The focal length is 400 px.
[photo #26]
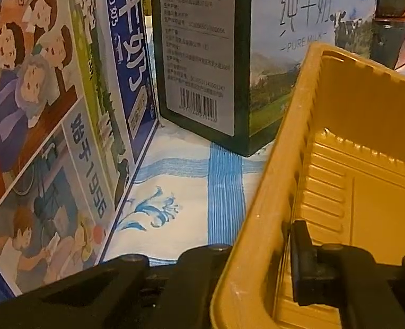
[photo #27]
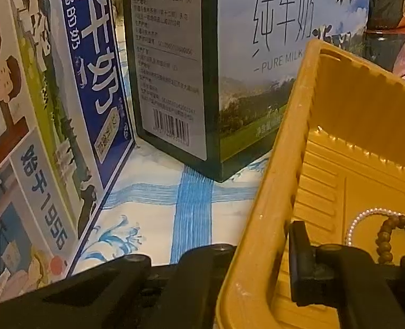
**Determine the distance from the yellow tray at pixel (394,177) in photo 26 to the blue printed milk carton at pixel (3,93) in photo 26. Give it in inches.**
About 10.4 in.

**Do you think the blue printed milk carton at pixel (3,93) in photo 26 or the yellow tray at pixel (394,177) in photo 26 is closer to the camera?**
The closer one is the blue printed milk carton.

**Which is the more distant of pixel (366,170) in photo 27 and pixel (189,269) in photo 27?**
Pixel (366,170) in photo 27, it's more distant.

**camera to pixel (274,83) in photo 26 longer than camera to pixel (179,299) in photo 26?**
Yes

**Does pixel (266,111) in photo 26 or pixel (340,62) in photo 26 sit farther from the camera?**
It would be pixel (266,111) in photo 26.

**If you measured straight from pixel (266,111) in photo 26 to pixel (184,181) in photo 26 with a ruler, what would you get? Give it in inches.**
Approximately 3.7 in.

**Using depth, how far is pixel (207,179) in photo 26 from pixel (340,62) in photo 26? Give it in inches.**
5.5 in

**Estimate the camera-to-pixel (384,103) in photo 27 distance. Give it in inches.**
11.4 in from the camera.

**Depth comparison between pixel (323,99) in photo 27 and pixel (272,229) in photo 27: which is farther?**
Looks like pixel (323,99) in photo 27.

